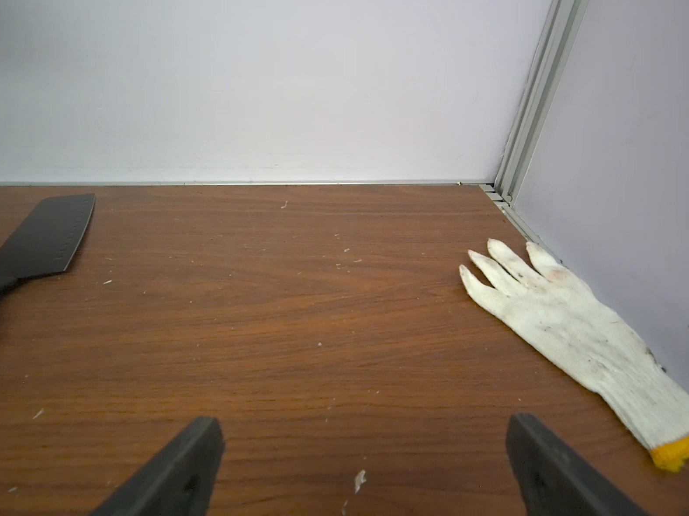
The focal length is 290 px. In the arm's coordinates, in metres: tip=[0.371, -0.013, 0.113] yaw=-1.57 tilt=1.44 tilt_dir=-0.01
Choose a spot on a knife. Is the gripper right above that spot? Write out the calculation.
Knife: pixel (38, 251)
Where the gripper would land: below the picture
Gap right in the picture ≈ -0.335 m
Gap up in the picture ≈ 0.210 m
Picture right, in the arm's axes = (cos(yaw), sin(yaw)) = (cos(-1.57), sin(-1.57)) = (0.001, -1.000)
Picture up, in the arm's axes = (-sin(yaw), cos(yaw)) = (1.000, 0.001)
Move = gap right · picture right + gap up · picture up = -0.335 · (0.001, -1.000) + 0.210 · (1.000, 0.001) = (0.210, 0.335) m
Target = tip + move = (0.371, -0.013) + (0.210, 0.335) = (0.581, 0.322) m
Distance to move = √(0.210² + 0.335²) = 0.395 m
Lined up (within 0.02 m)? 0.395 ≥ 0.02, so no
